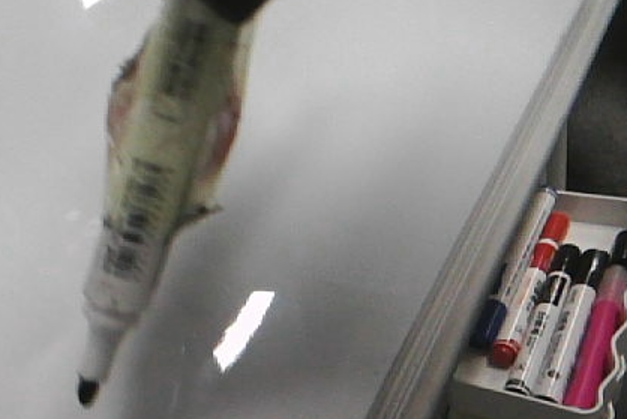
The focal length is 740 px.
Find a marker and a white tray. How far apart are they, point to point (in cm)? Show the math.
Marker: pixel (159, 176), depth ≈ 15.8 cm
White tray: pixel (606, 401), depth ≈ 42.3 cm
Offset across the image ≈ 25.0 cm
Depth offset = 42.3 - 15.8 = 26.5 cm
Straight-line distance = √(offset across the image² + depth offset²) = √(25.0² + 26.5²) = 36.4 cm
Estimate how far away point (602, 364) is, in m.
0.433
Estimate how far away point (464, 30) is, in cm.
36.2
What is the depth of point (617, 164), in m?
0.697
